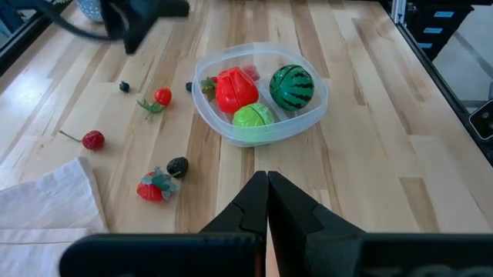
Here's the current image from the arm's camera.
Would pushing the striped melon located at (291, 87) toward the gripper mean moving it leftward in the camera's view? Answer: yes
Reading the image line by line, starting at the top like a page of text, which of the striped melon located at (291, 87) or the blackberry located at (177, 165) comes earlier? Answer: the striped melon
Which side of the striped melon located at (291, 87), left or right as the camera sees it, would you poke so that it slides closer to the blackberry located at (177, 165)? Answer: right
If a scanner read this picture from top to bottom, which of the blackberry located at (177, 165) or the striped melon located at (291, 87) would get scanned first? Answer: the striped melon
